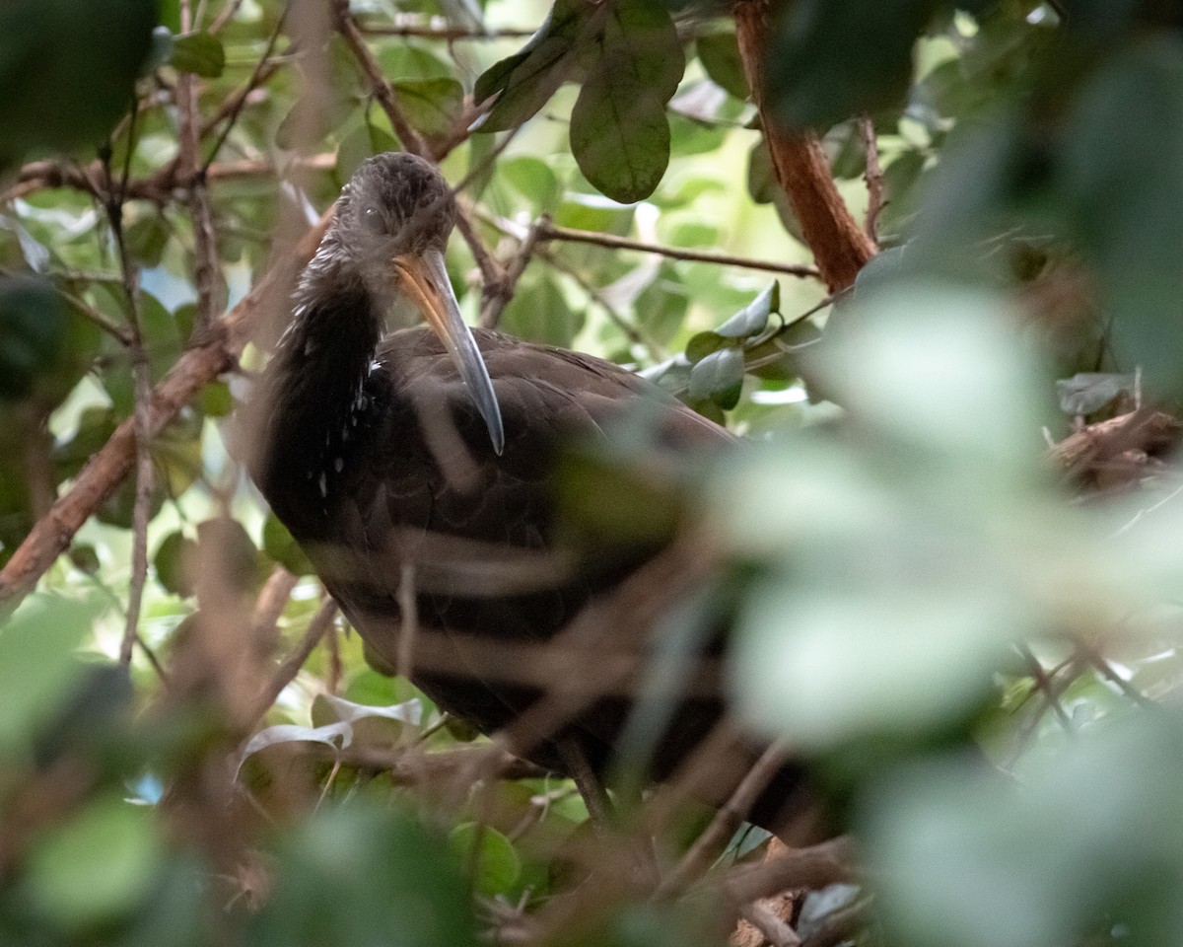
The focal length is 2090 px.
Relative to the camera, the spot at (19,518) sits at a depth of 99.8 cm.
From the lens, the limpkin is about 97.3 cm away.
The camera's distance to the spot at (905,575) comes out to 50.3 cm.
